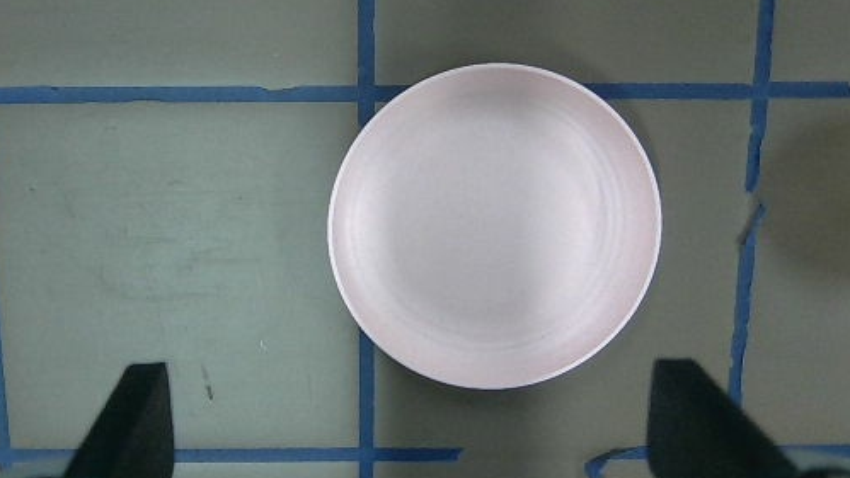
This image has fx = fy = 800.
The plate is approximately 19.6 centimeters in width.
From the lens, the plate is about 49.5 centimeters away.
